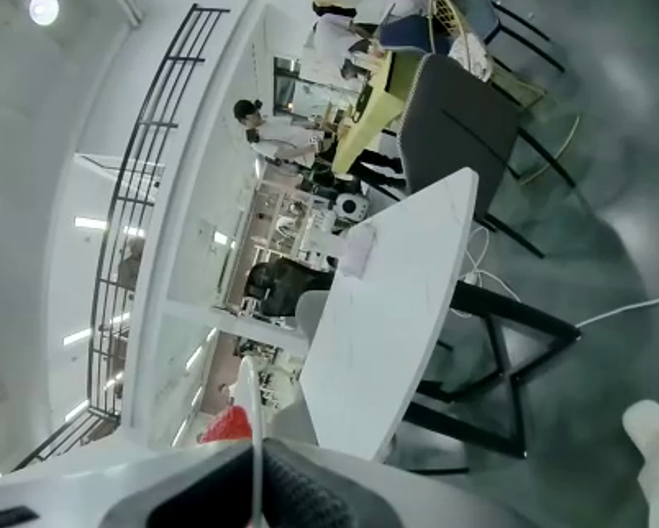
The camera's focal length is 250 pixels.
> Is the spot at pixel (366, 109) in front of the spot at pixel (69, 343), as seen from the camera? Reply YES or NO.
YES.
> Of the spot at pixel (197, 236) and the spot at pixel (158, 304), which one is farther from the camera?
The spot at pixel (197, 236).
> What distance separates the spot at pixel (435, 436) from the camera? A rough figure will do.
Roughly 1.1 metres.
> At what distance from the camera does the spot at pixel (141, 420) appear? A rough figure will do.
Roughly 2.8 metres.
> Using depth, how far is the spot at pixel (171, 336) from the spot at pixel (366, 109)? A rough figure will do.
Roughly 4.3 metres.
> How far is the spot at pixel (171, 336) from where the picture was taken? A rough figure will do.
Roughly 3.6 metres.
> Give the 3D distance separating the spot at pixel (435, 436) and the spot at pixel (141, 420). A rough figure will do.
Roughly 4.5 metres.
